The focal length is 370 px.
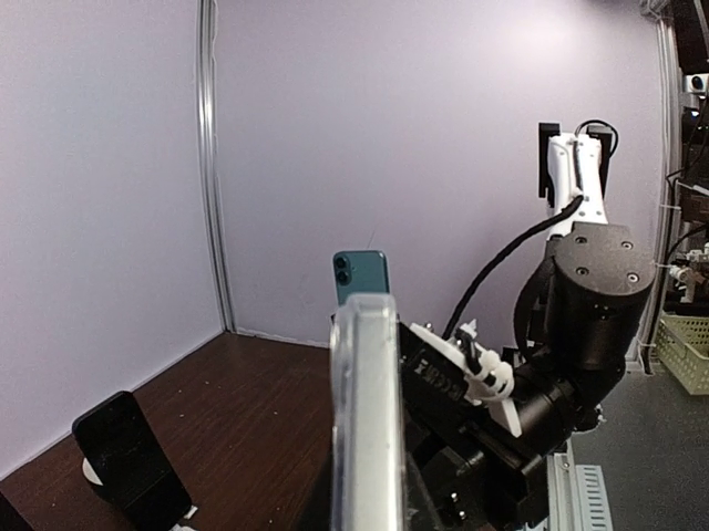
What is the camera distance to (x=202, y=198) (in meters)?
0.875

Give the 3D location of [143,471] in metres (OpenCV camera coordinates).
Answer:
(-0.201, 0.178, 0.267)

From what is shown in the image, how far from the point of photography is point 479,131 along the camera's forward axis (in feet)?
2.139

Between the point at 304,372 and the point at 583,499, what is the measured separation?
0.546m

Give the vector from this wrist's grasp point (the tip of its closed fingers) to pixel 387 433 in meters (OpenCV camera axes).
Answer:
(0.002, -0.029, -0.040)

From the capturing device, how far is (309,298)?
0.881m

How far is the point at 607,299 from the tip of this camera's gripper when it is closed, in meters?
0.132

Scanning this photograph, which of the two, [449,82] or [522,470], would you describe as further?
[449,82]

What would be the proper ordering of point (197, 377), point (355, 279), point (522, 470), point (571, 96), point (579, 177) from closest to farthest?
1. point (522, 470)
2. point (579, 177)
3. point (355, 279)
4. point (571, 96)
5. point (197, 377)

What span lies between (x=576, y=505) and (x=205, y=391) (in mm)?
647

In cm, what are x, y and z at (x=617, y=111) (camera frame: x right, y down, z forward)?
(47.9, -31.3, 54.2)

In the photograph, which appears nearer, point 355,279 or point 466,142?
point 355,279

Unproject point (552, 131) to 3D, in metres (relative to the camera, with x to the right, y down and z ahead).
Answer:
(0.220, -0.170, 0.374)

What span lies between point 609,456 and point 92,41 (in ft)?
3.794

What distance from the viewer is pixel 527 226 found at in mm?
668

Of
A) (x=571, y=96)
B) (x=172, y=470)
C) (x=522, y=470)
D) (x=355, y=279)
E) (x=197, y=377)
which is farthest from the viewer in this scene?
(x=197, y=377)

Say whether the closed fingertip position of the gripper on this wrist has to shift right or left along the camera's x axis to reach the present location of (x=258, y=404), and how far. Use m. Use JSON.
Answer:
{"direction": "left", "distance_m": 0.187}

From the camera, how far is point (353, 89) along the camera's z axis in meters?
0.710

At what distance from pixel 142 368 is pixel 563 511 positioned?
80.7 centimetres

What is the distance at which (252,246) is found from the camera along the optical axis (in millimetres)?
900

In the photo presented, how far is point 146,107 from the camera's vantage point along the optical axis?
67.2cm

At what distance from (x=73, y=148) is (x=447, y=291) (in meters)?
0.800

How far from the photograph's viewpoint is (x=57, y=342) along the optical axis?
1.655 feet

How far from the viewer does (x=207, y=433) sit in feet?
1.738

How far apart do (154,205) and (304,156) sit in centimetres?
35.5

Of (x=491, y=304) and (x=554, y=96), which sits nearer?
(x=554, y=96)

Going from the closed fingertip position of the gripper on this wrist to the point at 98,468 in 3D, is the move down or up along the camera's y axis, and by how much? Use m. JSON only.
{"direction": "down", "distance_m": 0.107}
